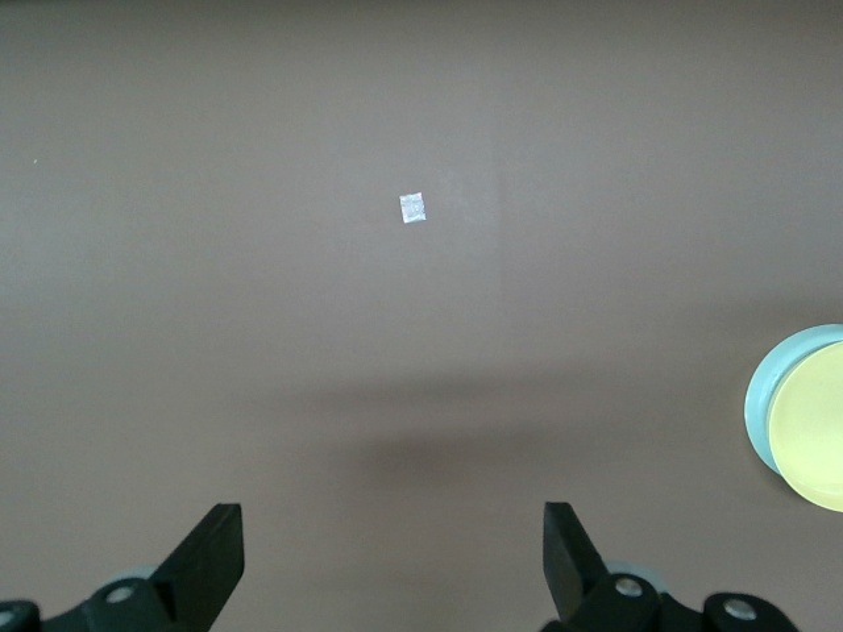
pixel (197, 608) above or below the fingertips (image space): below
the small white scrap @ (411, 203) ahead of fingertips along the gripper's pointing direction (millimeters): 398
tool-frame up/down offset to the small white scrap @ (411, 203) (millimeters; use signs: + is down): -155
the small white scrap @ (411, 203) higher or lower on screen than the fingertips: higher
